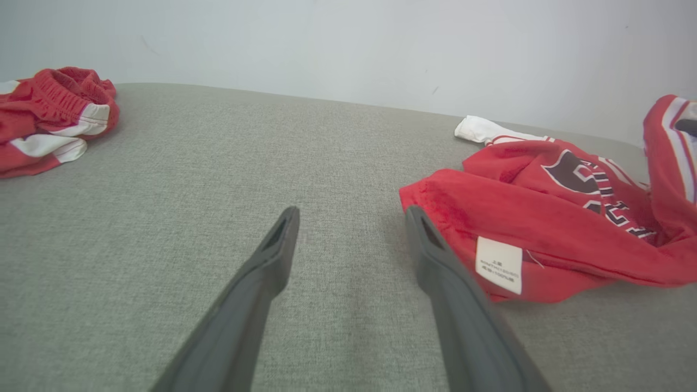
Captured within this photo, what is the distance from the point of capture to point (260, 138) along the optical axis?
0.270 metres

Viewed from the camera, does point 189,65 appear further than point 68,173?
Yes

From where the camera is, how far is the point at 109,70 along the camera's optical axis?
0.501 meters

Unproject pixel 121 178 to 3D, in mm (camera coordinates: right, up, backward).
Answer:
(-183, 24, -203)

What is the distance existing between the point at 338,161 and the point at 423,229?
0.173 meters

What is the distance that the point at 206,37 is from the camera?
19.10 inches

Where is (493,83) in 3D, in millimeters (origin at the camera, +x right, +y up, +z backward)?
(320, 279, -572)

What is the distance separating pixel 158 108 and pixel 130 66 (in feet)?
1.081

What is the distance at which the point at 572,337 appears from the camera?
16.5cm

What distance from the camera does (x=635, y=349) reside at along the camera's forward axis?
16.5 centimetres

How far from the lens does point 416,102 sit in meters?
0.589

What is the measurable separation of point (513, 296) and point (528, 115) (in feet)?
2.134

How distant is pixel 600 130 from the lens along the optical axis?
657mm

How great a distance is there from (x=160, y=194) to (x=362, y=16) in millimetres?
482

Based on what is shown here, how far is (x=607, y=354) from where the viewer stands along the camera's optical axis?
6.35 inches

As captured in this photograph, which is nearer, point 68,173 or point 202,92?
point 68,173

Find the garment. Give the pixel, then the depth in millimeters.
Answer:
(544,218), 163 millimeters

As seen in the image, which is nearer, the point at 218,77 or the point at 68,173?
the point at 68,173
